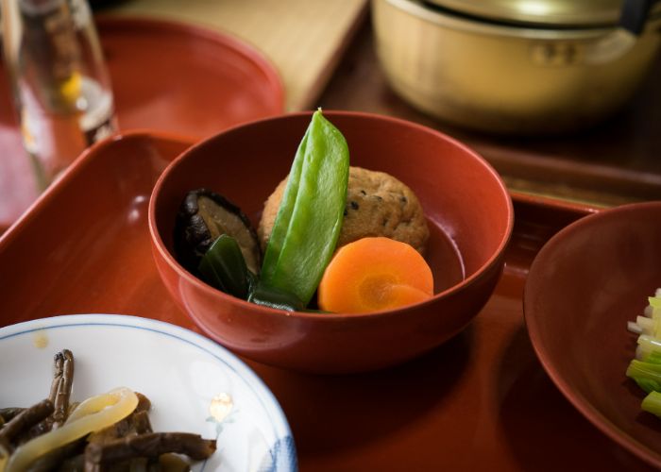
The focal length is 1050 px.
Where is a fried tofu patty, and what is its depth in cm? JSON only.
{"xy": [366, 210], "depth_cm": 36.3}
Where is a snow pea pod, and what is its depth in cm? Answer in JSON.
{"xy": [308, 211], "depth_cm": 35.5}
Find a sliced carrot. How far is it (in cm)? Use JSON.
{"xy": [374, 277], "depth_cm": 34.2}
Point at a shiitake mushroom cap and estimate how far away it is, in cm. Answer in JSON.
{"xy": [211, 226], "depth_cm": 35.6}
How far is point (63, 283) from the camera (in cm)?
38.2
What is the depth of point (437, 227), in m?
0.40
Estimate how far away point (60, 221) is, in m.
0.40
